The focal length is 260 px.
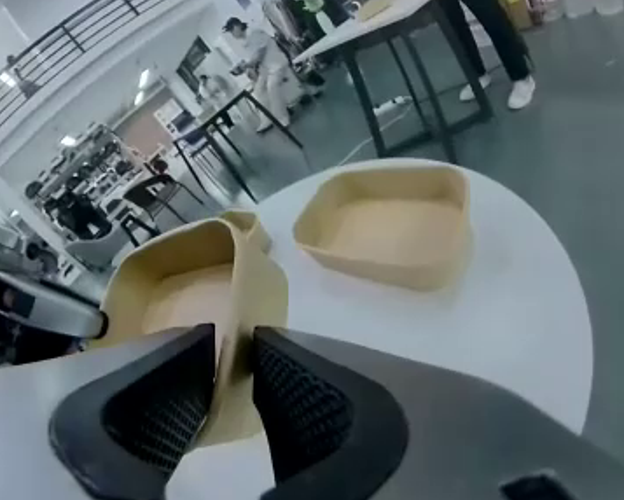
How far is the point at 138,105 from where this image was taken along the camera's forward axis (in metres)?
3.639

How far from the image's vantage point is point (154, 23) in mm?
3053

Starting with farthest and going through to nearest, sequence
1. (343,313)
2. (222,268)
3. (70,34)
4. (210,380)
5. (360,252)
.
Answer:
(70,34) → (360,252) → (343,313) → (222,268) → (210,380)

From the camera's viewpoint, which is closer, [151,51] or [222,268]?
[222,268]

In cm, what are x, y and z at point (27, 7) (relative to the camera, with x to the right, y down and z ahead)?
(-461.0, -408.2, 157.6)

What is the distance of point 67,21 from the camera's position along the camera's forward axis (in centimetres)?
217.1

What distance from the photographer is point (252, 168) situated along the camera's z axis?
2.513 metres

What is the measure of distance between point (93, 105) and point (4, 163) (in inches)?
75.94

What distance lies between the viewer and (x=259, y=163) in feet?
8.202

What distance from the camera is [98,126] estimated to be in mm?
3145

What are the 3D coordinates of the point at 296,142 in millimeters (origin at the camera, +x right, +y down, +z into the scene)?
(-106, -911, 2160)

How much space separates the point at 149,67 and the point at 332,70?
3427 mm

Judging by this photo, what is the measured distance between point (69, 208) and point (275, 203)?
318.9 cm

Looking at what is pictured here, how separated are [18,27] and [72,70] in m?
1.559

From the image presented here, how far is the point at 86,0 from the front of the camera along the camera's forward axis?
7.250 feet

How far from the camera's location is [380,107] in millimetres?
1899

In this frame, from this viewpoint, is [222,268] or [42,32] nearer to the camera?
[222,268]

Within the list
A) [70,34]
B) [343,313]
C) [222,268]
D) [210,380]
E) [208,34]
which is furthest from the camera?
[208,34]

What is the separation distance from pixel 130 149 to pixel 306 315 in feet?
16.033

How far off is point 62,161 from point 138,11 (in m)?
3.194

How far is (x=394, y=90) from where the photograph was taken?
2.011 m

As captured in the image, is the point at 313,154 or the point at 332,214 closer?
the point at 332,214

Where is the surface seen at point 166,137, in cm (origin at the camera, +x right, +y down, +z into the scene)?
(-259.2, -204.4, 403.3)
